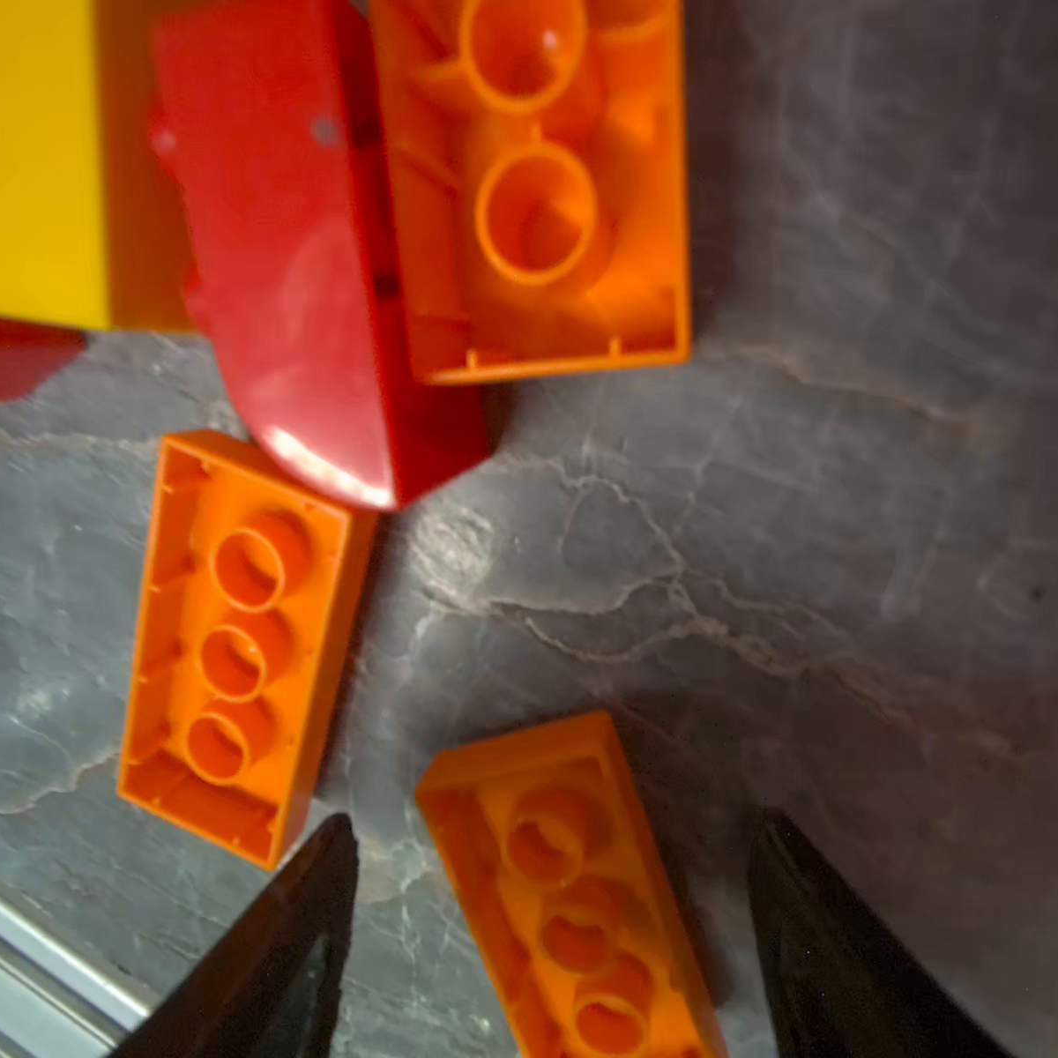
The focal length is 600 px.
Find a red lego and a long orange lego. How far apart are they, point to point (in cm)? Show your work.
Red lego: at (265, 134), depth ≈ 5.8 cm
Long orange lego: at (530, 802), depth ≈ 9.1 cm
Difference in the image plane ≈ 8.0 cm
Depth difference = 9.1 − 5.8 = 3.3 cm
Straight-line distance = √(difference in the image plane² + depth difference²) = √(8.0² + 3.3²) = 8.7 cm
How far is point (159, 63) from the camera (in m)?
0.06
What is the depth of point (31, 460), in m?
0.11
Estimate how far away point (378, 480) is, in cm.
6.3
